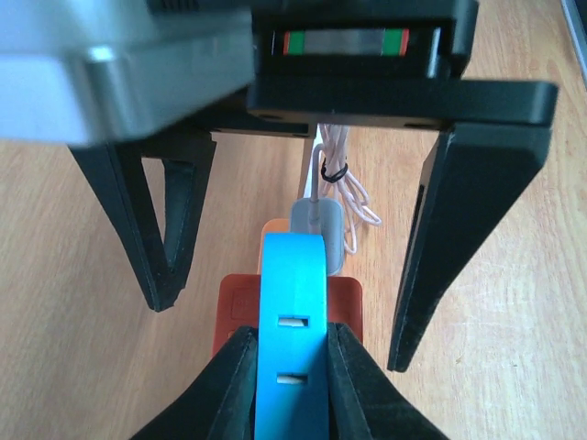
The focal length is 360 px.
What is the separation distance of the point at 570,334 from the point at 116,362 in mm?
280

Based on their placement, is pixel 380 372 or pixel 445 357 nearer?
pixel 380 372

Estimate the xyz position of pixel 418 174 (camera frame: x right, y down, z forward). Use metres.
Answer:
(0.095, -0.032, 0.265)

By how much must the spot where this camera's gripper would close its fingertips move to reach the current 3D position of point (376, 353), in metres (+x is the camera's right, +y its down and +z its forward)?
(0.051, 0.049, 0.122)

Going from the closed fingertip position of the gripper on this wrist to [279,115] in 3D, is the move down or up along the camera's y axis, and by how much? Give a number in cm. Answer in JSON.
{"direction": "up", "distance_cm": 6.1}

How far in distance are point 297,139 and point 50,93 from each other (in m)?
0.260

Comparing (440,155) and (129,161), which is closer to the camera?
(440,155)

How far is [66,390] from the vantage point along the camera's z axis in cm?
22.7

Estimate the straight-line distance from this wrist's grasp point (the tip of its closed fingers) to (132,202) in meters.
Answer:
0.069

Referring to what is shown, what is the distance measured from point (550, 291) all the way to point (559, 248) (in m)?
0.030

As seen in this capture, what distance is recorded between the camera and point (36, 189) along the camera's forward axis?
29.8 cm

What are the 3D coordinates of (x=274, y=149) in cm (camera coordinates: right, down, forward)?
(-1.3, -5.4, 28.8)

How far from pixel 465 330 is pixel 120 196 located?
20.5 cm

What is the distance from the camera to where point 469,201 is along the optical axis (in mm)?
81

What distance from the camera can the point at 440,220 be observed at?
0.085m

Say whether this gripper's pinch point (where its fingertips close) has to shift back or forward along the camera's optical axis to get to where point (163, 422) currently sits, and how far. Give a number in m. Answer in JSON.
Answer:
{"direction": "back", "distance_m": 0.044}

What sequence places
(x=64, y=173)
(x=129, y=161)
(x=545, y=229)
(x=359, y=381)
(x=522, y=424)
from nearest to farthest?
(x=359, y=381) → (x=129, y=161) → (x=522, y=424) → (x=545, y=229) → (x=64, y=173)

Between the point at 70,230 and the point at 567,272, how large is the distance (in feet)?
1.153

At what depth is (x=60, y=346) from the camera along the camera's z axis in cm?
23.9

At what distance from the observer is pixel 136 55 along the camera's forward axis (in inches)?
1.41

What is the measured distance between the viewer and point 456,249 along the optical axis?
88 mm

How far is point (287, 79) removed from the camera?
8.6 centimetres

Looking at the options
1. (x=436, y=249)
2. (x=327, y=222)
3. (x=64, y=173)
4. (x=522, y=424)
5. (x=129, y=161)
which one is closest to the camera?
(x=436, y=249)

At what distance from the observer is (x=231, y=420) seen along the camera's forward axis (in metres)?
0.061

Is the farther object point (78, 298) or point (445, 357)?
point (78, 298)

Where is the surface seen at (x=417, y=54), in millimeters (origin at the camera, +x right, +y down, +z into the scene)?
(27, -35, 77)

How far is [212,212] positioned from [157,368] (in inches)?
4.40
